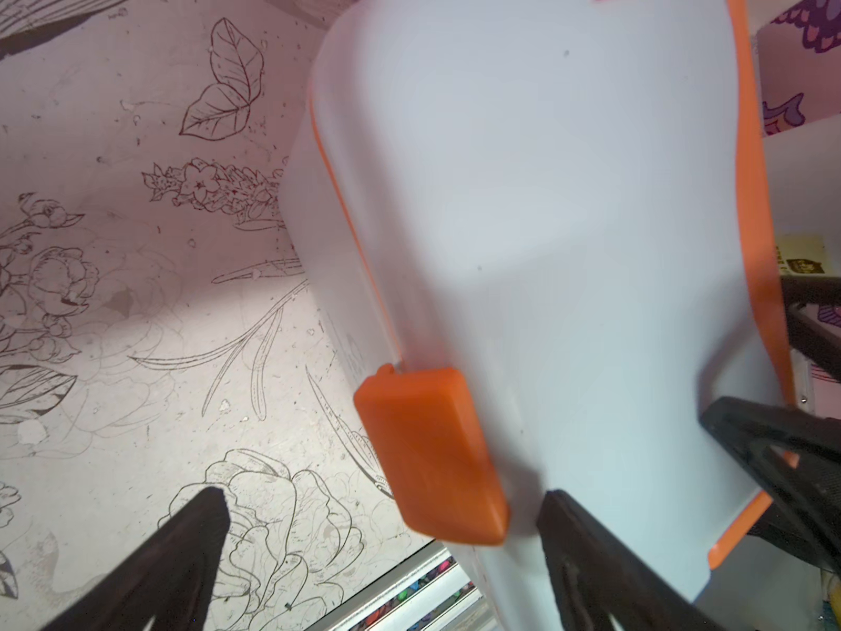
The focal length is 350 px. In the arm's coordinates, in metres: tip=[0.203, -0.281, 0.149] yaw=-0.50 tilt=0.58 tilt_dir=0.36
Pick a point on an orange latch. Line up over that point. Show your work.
Orange latch: pixel (429, 453)
Spot straight below the gripper: (298, 388)
Error right in the image ≈ 0.008 m
Error up in the image ≈ 0.016 m (measured parallel to the ground, though from here the point appears below the landing spot)
Image right, in the arm's axes = (cos(yaw), sin(yaw)) = (cos(-0.50), sin(-0.50)) = (0.878, -0.479)
Image up, in the arm's axes = (-sin(yaw), cos(yaw)) = (0.479, 0.878)
Move = error right × image right + error up × image up = 0.008 × (0.878, -0.479) + 0.016 × (0.479, 0.878) = (0.015, 0.010) m
Target = tip + move = (0.203, -0.281) + (0.015, 0.010) = (0.218, -0.271) m
Length of the move = √(0.015² + 0.010²) = 0.018 m
Lined up to begin with (within 0.02 m)? 0.018 < 0.02, so yes
